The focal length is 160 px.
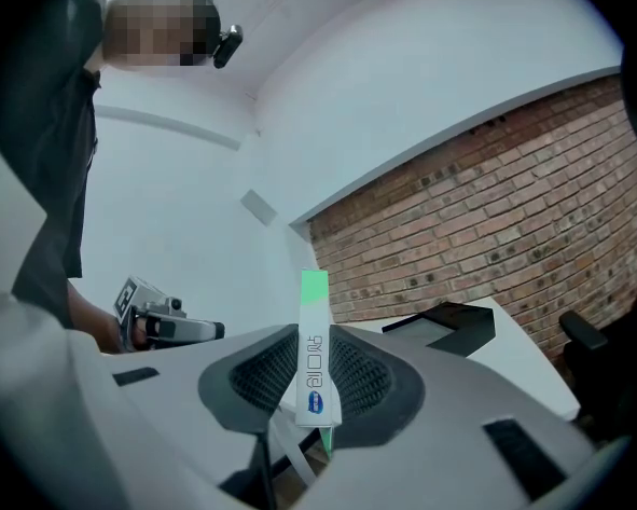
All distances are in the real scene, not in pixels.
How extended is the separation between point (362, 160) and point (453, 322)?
28.03 inches

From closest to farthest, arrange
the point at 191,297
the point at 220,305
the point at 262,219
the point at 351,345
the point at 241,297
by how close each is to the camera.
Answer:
1. the point at 351,345
2. the point at 191,297
3. the point at 220,305
4. the point at 241,297
5. the point at 262,219

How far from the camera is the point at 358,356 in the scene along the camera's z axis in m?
0.077

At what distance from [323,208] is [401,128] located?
0.561 m

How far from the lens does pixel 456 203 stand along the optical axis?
0.559 m

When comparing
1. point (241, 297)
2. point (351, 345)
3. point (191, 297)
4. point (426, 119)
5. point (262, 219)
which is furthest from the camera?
point (262, 219)

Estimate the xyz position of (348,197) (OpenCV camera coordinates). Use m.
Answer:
(0.174, -0.327, 0.890)

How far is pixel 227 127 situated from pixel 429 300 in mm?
1727

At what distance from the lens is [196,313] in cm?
60.9

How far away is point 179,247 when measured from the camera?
2.064 feet

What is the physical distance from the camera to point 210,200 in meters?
0.805

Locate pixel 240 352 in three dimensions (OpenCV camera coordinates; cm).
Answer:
(-3.6, 4.6, 6.6)

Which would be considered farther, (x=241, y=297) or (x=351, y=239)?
(x=351, y=239)

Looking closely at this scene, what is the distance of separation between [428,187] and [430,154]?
165mm

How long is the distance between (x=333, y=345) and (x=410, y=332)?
0.442 m

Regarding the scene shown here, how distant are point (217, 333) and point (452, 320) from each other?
513 mm

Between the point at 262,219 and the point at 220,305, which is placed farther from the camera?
the point at 262,219

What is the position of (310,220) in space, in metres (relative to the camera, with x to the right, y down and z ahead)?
(-0.051, -0.233, 1.074)

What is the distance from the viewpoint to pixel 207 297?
2.184 feet

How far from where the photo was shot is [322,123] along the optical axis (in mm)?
780

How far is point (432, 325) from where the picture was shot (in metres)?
0.401

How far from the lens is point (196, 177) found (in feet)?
2.518

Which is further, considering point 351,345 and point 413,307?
point 413,307
